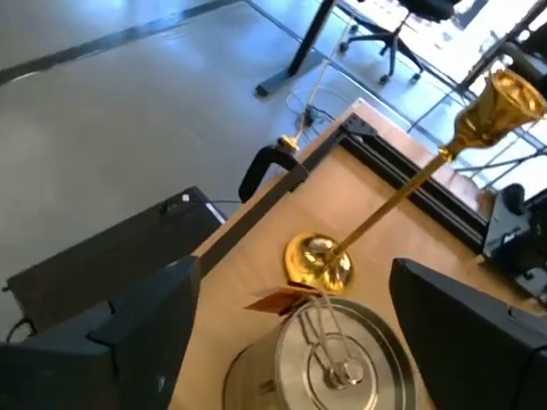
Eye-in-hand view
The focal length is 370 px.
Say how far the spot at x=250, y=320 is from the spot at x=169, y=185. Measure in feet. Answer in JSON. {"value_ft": 4}
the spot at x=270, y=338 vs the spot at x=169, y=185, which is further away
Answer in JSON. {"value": "spot at x=169, y=185"}
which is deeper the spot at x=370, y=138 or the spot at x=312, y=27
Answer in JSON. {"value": "spot at x=312, y=27"}
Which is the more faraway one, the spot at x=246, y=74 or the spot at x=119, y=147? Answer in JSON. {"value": "spot at x=246, y=74"}
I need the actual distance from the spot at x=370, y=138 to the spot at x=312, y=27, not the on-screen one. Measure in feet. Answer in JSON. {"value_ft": 5}
